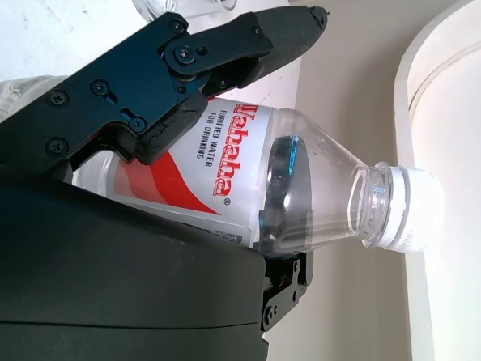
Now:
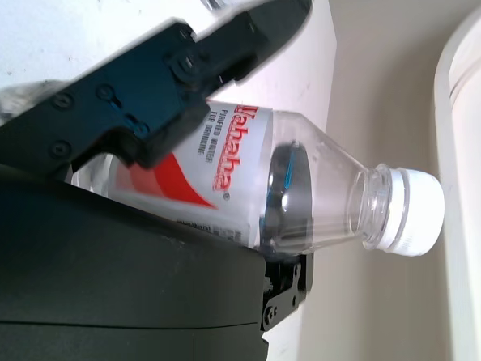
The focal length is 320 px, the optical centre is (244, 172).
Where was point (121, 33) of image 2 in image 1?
[51, 50]
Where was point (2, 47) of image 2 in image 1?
out of view
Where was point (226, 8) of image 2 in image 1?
hidden
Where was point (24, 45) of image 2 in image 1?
out of view
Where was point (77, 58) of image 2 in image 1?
[1, 75]
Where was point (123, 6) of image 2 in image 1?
[53, 24]
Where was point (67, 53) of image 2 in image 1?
out of view
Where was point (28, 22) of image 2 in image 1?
out of view
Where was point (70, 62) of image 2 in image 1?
out of view
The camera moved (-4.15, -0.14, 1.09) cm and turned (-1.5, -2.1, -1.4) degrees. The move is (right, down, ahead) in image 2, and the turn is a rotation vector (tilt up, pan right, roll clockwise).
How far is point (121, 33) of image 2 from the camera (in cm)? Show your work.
Same point in image 1: (51, 50)
Lens distortion: small
With the camera's turn undone = (51, 50) rotated by (1.5, 2.1, 1.4) degrees = (68, 38)
Parallax in x = 68 - 121 = -53 px
Pixels from centre = 68 - 244 = -176 px
Depth = (focal length · move right - pixels from centre · move ahead) / parallax = (320 · (-4.15) - (-176) · 1.09) / (-53) = (-1328 - (-191.84)) / (-53) = -1136.16 / (-53) = 21.4 cm
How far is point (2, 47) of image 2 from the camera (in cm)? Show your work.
Same point in image 1: out of view, so can't triangulate
Depth ≈ 15.0 cm
